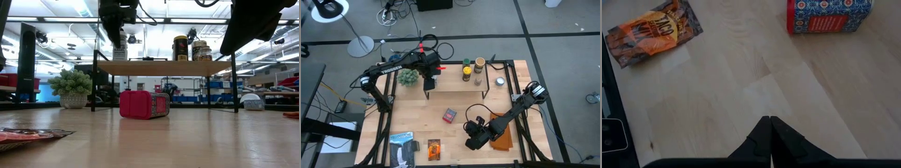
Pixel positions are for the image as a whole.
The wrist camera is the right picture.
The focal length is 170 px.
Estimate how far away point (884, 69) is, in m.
0.19
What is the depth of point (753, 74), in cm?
21.5
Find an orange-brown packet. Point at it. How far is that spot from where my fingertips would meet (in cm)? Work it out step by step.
Where the fingertips would meet: at (769, 122), depth ~ 10.9 cm
Orange-brown packet: at (652, 30), depth ~ 24.1 cm
Ahead = object depth - fingertip depth = 24.1 - 10.9 = 13.2 cm
Right of the fingertips ~ -15.6 cm
Down from the fingertips ~ -11.0 cm
Distance = sqrt(ahead**2 + right**2 + down**2) = sqrt(13.2**2 + (-15.6)**2 + (-11.0)**2) = 23.2 cm
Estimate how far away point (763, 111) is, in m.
0.20
